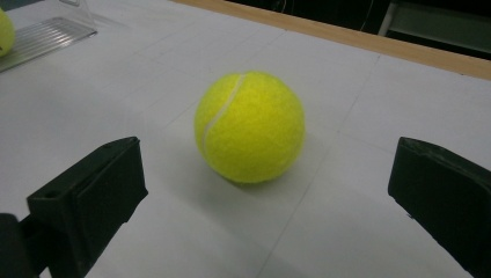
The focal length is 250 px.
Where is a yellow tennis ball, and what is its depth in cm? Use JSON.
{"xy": [249, 121], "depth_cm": 12.3}
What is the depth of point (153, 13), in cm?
36.9
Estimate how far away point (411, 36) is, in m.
1.25
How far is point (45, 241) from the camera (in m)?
0.06
